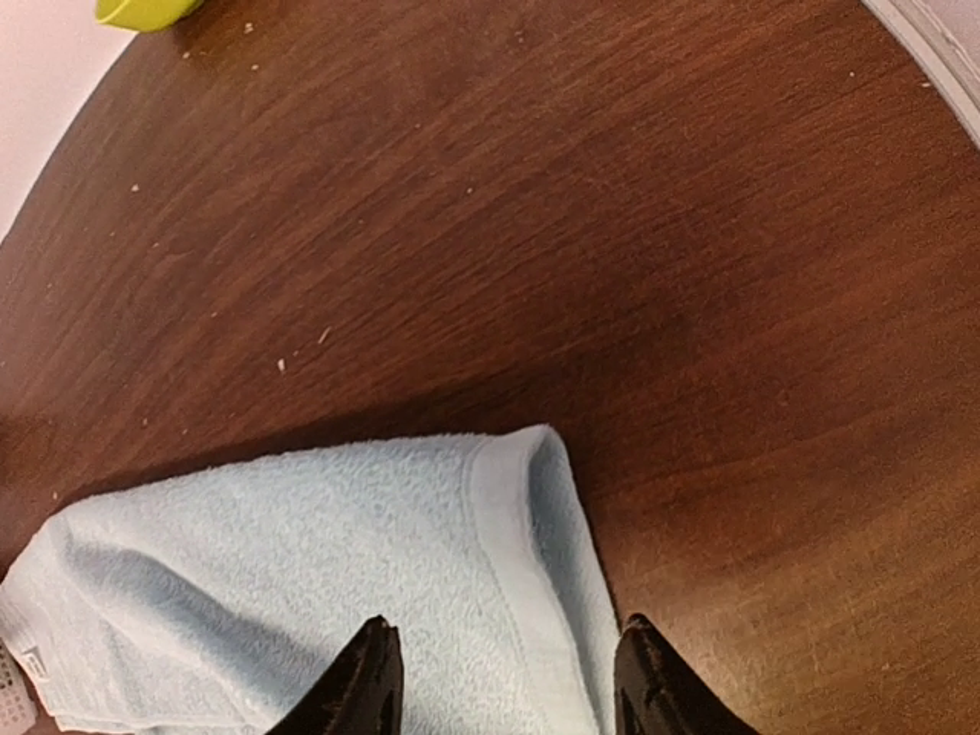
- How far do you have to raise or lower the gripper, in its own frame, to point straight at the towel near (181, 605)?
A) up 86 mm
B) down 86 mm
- B
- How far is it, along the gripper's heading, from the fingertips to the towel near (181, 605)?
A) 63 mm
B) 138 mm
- A
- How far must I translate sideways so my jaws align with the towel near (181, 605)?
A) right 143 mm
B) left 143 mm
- B
